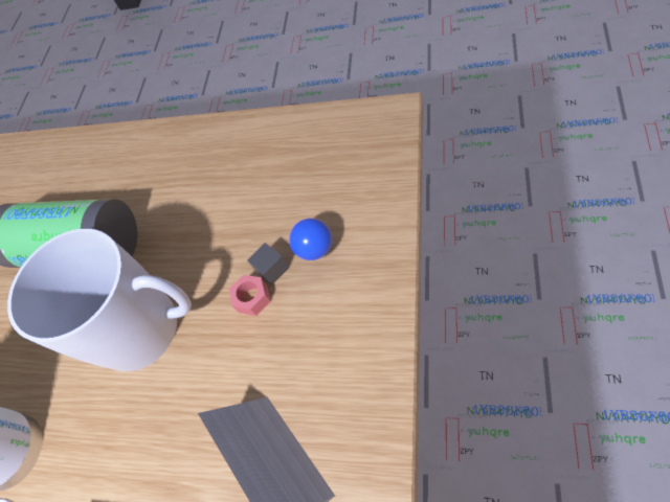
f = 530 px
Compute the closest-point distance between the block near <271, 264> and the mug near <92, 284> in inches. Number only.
2.5
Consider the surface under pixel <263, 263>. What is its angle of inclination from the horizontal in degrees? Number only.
0
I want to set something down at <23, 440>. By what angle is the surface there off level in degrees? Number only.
90
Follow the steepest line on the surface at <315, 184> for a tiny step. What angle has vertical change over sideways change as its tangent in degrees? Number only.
0
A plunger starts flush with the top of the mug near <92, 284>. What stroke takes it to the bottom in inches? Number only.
4.2
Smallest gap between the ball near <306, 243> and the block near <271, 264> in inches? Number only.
0.4
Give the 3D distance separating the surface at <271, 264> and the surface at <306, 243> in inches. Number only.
1.5
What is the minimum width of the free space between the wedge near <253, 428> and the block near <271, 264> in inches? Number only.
4.1
